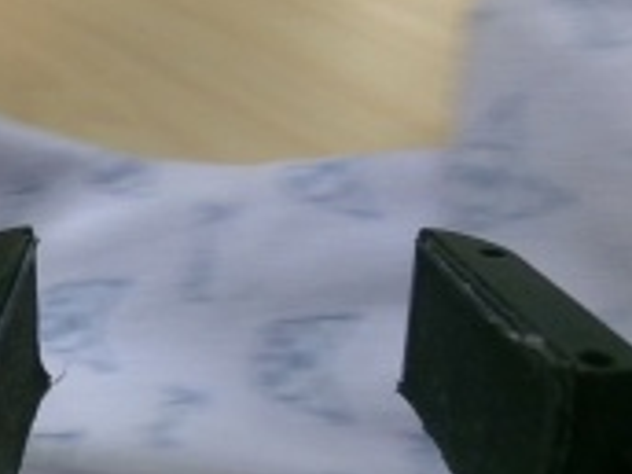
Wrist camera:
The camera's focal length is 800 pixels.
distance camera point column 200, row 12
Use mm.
roughly 326 mm

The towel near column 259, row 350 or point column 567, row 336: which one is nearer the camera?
point column 567, row 336

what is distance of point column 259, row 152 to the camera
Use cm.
roughly 27.0 cm

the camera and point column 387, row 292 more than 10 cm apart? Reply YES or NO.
YES

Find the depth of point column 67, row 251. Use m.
roughly 0.234 m

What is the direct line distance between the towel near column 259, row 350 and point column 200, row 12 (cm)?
roughly 17.0 cm

